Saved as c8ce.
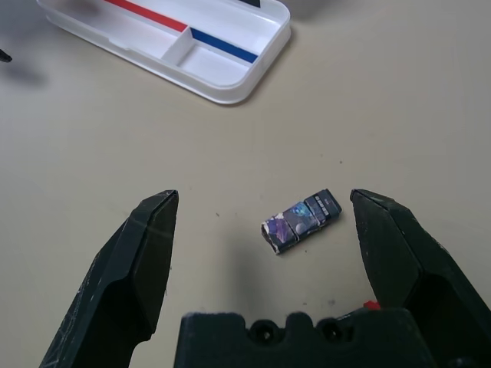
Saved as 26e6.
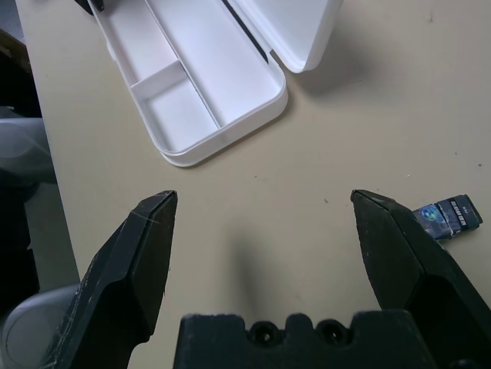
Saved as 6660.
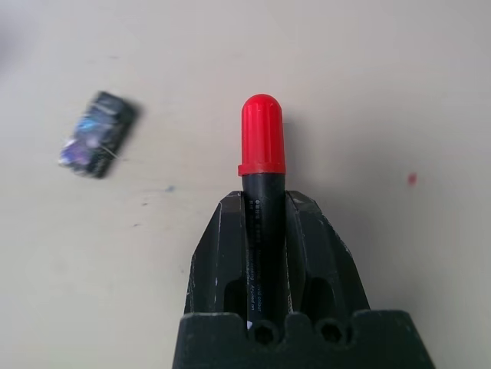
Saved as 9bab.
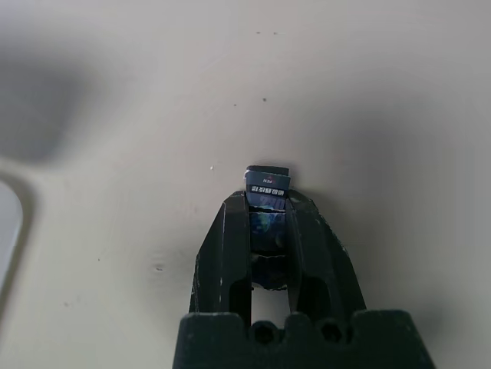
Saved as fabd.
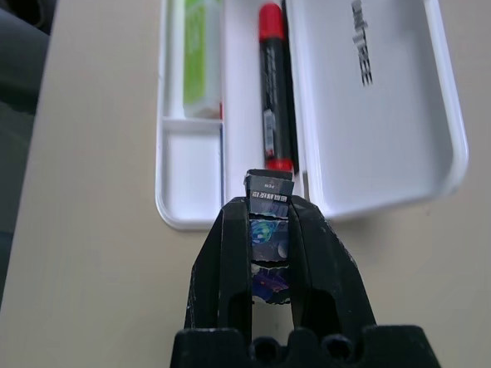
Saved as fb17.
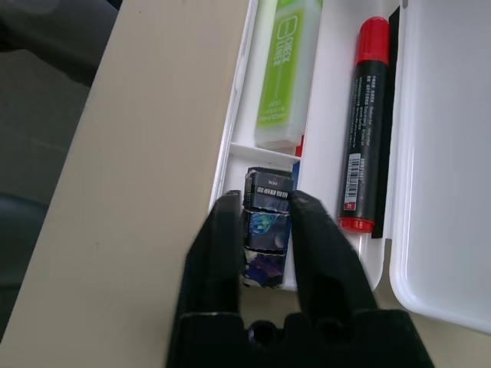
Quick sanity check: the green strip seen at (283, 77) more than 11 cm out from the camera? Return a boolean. True
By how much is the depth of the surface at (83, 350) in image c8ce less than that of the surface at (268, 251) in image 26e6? 9.4 cm.
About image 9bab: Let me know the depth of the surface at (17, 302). Approx. 12.1 cm.
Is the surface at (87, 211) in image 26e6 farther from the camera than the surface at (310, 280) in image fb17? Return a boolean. True
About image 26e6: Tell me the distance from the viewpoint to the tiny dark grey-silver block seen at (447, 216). Approx. 13.8 cm.
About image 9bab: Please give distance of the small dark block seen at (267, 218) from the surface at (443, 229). Approx. 6.9 cm.
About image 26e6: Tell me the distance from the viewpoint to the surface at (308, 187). Approx. 16.4 cm.
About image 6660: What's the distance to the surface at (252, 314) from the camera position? Approx. 11.0 cm.
